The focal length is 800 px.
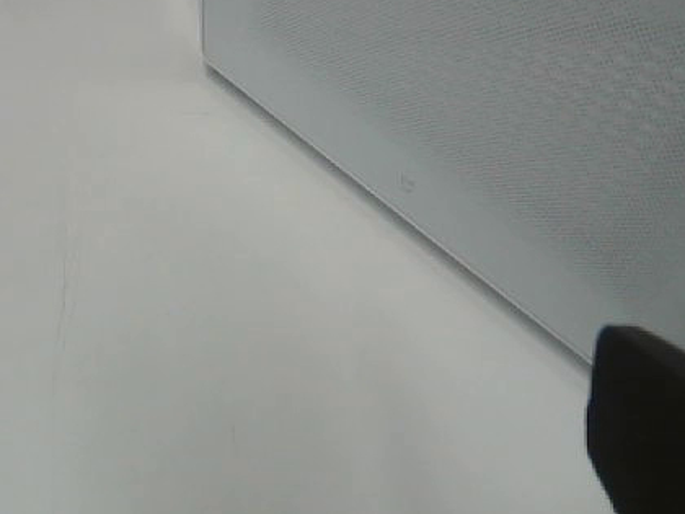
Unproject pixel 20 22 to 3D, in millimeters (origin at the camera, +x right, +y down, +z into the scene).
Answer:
(-223, -162, 534)

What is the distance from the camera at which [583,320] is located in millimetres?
400

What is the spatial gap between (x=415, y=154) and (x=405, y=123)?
0.018 metres

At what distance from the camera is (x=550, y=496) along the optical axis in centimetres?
37.7

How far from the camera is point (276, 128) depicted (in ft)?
1.639

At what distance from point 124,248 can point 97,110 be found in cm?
11.4

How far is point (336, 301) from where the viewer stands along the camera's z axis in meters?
0.425

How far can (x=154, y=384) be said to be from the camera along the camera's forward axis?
15.05 inches

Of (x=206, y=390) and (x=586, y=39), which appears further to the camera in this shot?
(x=206, y=390)

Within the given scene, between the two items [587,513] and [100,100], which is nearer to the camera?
[587,513]

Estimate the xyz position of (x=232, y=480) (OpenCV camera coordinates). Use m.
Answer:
(-0.049, 0.098, 0.359)

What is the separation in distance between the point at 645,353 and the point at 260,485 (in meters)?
0.274

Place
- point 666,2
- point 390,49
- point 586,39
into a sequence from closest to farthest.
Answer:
point 666,2, point 586,39, point 390,49

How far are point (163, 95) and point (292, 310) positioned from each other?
18.2 centimetres

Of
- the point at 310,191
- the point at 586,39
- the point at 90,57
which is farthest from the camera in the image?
the point at 90,57

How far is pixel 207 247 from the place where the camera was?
1.430ft

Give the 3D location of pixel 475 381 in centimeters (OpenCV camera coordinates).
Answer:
(6.4, 6.0, 40.7)

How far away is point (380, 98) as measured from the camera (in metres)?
0.415

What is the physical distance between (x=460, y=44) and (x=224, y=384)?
0.629 feet

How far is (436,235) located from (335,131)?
8.3 cm

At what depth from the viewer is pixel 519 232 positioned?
39.7 centimetres

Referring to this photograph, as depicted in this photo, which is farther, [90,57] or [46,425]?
[90,57]

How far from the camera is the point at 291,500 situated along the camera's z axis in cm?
35.8
